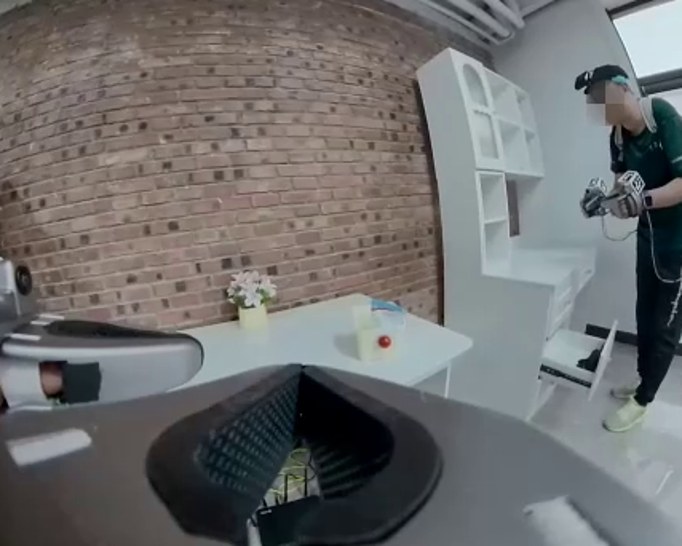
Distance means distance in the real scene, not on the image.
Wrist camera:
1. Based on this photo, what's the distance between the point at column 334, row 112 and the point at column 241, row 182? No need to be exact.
55 centimeters
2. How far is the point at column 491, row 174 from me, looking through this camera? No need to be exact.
109 centimeters
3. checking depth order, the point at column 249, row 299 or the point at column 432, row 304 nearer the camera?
the point at column 249, row 299
